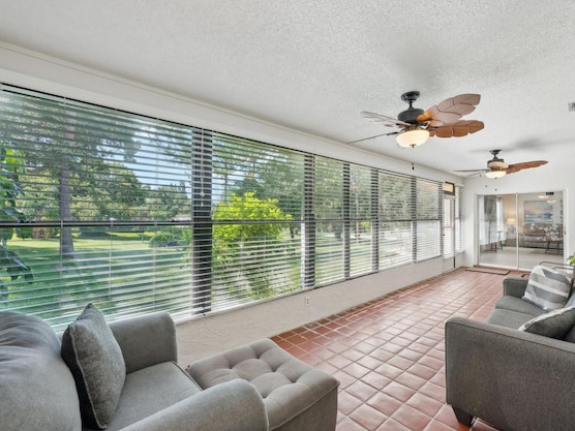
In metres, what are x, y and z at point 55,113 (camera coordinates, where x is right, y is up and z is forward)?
(-1.63, 0.73, 2.03)

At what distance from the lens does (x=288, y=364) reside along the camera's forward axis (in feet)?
5.65

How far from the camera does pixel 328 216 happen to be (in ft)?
12.5

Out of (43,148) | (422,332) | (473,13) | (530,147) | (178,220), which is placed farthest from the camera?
(530,147)

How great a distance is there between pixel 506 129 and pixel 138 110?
412cm

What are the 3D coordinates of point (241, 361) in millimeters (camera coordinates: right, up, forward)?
(-293, -949, 1810)

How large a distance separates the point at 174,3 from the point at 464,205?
321 inches

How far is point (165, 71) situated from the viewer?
85.4 inches

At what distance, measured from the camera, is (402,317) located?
3.61 m

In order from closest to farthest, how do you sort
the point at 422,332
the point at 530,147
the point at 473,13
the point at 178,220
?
the point at 473,13, the point at 178,220, the point at 422,332, the point at 530,147

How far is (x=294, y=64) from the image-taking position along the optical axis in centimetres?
200

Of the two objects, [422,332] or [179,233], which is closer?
[179,233]

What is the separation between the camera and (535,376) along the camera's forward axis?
4.66ft

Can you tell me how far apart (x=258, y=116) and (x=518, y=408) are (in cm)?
314

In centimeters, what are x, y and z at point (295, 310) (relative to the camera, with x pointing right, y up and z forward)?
(11, -117, 338)

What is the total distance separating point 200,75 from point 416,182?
480 centimetres

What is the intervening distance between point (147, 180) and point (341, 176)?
103 inches

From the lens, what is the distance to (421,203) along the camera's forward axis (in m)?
5.76

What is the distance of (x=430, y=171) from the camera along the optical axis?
597 centimetres

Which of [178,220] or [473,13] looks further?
[178,220]

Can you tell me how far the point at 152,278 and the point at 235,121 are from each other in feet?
5.66

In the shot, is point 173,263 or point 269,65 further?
point 173,263

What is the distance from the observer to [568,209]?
5739 mm
